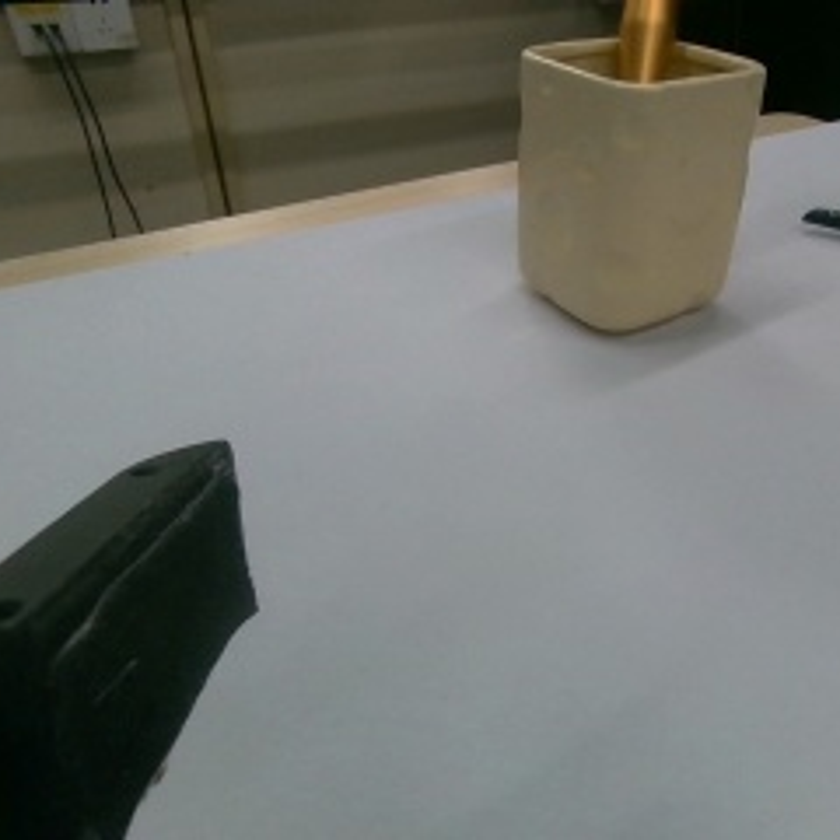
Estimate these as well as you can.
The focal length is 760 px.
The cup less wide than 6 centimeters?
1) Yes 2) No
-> 2
